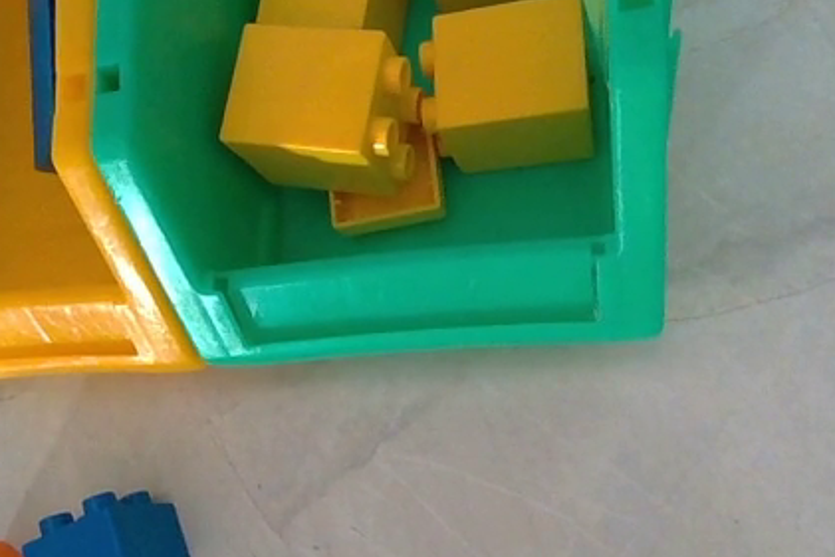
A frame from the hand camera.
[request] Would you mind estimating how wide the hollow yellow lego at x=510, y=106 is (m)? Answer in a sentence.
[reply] The breadth of the hollow yellow lego at x=510, y=106 is about 0.038 m.
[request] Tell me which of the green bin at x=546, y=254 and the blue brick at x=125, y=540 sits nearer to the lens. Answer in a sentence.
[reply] Comparing how far the green bin at x=546, y=254 and the blue brick at x=125, y=540 are from the camera, the nearer is the green bin.
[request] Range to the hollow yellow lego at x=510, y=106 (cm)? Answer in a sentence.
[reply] The distance from the camera to the hollow yellow lego at x=510, y=106 is 19.3 cm.
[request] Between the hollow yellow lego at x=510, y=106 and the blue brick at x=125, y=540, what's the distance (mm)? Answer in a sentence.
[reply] The real-world distance between the hollow yellow lego at x=510, y=106 and the blue brick at x=125, y=540 is approximately 156 mm.
